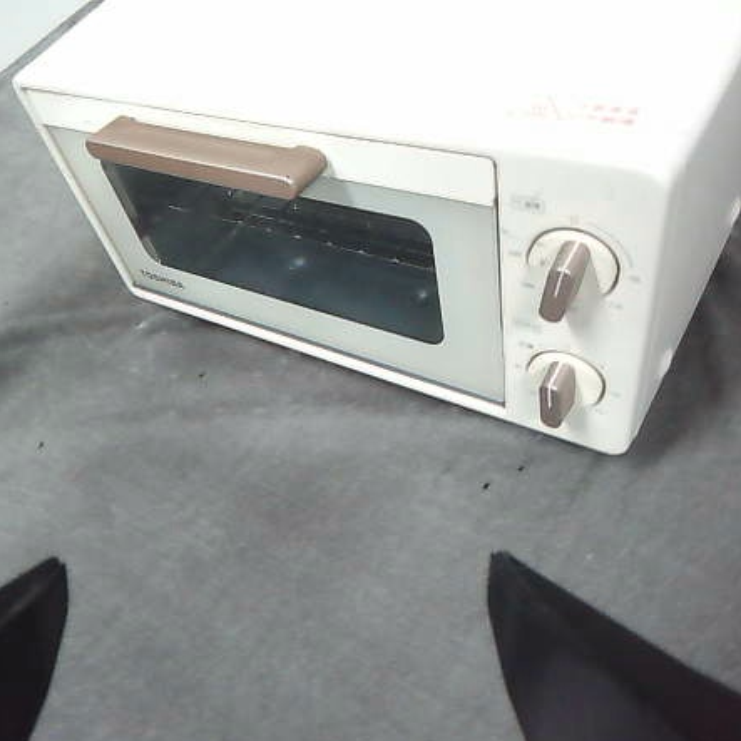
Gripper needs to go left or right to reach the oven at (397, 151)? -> Right.
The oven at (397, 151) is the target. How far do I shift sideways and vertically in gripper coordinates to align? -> Right: 5.0 centimeters, up: 5.4 centimeters.
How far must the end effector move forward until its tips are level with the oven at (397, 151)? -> 22.8 centimeters.
